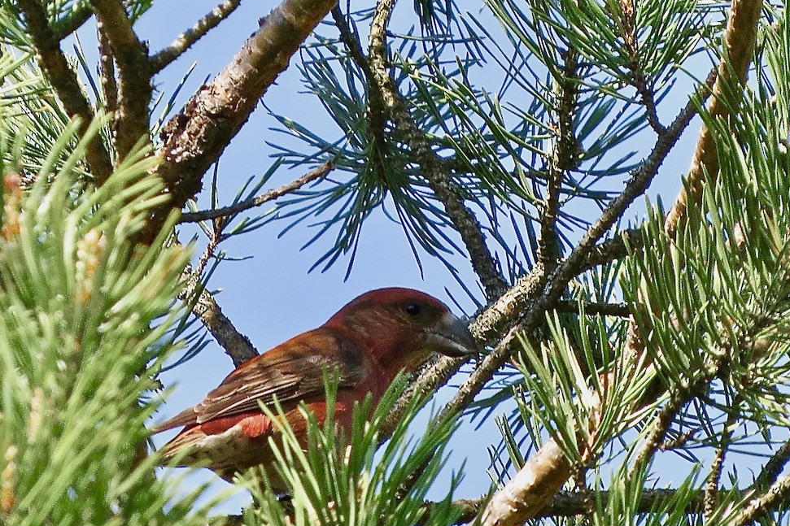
### will need to grip the bare branch at x=259, y=198, how wide is it
Maybe 0.005 m.

